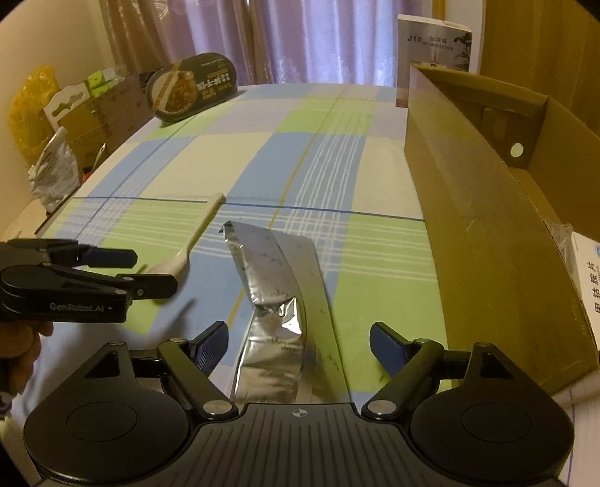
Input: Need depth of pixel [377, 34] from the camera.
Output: ~974 mm.
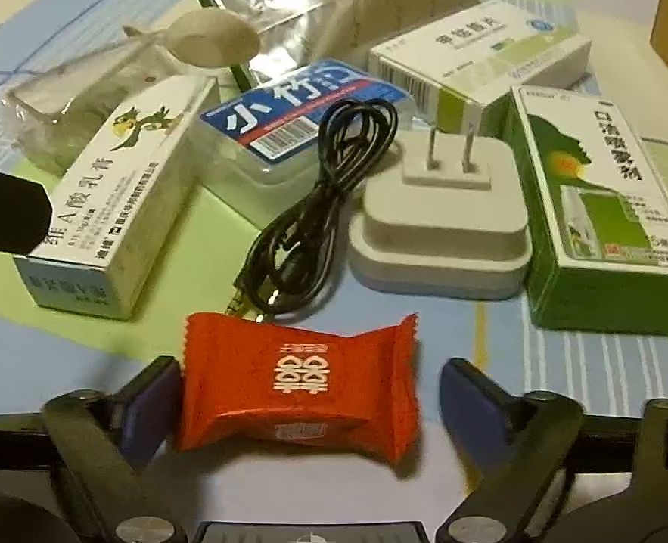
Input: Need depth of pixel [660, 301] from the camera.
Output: ~168 mm.
